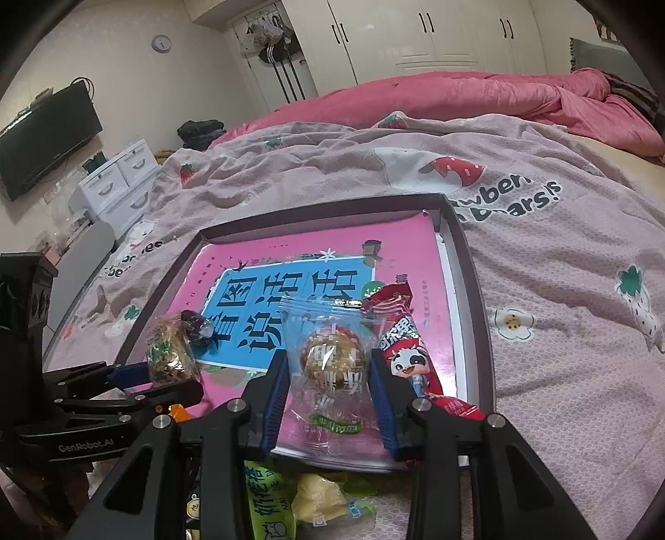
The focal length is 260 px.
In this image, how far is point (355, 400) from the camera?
104 millimetres

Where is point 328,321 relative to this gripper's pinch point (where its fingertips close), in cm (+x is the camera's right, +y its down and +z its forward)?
(-0.2, -2.1, 0.0)

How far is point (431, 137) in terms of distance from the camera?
31.9 centimetres

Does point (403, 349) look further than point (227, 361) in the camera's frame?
No

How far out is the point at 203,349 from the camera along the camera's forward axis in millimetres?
201

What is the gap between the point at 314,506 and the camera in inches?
3.35

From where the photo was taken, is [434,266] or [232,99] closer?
[434,266]

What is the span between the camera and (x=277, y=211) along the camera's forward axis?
27.3cm

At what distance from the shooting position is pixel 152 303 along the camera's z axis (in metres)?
0.235

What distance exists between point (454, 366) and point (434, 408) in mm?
76

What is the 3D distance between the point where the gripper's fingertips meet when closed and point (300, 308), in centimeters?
3.3

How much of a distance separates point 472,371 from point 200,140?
7.321 feet

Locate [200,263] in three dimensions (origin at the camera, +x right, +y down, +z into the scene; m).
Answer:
(-0.164, -0.035, 0.293)

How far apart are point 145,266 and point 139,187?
1255mm

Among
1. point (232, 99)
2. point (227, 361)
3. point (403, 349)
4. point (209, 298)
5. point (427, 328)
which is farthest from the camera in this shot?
point (232, 99)

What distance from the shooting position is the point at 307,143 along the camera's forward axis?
0.471 metres

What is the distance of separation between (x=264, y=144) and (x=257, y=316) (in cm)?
45.0

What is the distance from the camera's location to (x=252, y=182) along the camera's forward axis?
418 mm

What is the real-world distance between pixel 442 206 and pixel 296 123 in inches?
17.73

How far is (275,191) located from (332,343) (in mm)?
315

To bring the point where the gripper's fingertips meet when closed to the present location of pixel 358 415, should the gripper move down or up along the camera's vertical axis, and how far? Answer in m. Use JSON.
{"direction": "down", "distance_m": 0.020}

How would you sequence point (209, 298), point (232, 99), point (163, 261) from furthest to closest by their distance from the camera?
point (232, 99) → point (163, 261) → point (209, 298)

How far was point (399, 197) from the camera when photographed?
0.759 feet

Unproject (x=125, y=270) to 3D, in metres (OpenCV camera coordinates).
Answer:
(-0.359, -0.036, 0.342)

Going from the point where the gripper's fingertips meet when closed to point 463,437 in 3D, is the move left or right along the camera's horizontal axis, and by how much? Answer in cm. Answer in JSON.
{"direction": "right", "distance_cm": 4.1}

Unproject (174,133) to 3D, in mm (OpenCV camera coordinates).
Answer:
(-1312, -1331, 1556)

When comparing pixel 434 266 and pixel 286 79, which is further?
pixel 286 79
